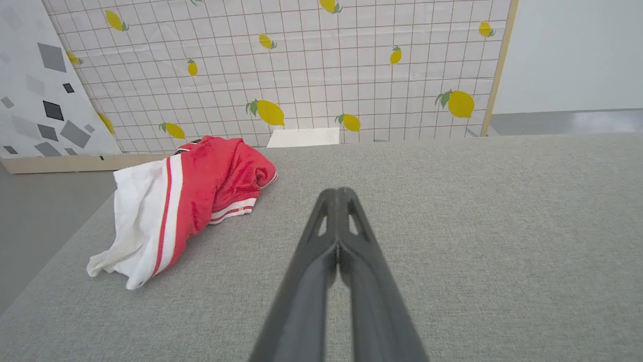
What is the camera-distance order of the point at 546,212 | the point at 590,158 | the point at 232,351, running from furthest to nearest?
1. the point at 590,158
2. the point at 546,212
3. the point at 232,351

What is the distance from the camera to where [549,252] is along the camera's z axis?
0.818ft

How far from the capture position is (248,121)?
0.987 metres

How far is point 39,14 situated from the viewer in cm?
81.0

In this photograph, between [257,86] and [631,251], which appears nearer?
[631,251]

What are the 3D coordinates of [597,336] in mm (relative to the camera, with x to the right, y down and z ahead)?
(191, 108, 193)

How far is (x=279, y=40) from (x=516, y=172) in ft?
2.311

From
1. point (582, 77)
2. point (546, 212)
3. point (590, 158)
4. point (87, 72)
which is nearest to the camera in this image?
point (546, 212)

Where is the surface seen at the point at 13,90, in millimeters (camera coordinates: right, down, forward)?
(-1050, -308, 971)

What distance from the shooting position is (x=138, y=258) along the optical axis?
280mm

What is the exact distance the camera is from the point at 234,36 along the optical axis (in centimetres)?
82.3

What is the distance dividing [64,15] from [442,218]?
1.124 meters

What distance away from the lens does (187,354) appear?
218 millimetres

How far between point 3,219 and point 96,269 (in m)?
1.165

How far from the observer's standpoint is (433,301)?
22.6cm

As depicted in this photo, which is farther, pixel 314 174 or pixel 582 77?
pixel 582 77

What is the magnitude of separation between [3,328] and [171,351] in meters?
0.189

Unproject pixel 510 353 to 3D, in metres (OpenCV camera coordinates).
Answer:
(0.127, 0.116, 0.193)

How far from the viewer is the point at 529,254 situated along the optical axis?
0.249 meters

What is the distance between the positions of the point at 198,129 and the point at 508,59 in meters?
1.090

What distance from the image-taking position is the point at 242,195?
331 mm

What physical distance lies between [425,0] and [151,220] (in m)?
0.803

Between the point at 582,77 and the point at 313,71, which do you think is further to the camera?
the point at 582,77
